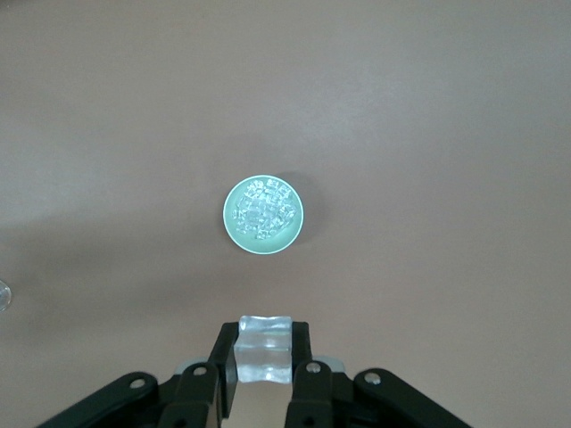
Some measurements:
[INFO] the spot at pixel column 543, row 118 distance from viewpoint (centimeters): 60.1
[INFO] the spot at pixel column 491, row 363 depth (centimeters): 67.5
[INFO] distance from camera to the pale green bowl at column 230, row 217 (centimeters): 60.8
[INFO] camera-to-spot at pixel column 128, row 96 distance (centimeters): 60.7
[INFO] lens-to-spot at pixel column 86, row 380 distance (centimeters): 69.3
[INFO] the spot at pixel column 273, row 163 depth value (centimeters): 62.0
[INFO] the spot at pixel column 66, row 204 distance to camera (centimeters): 63.7
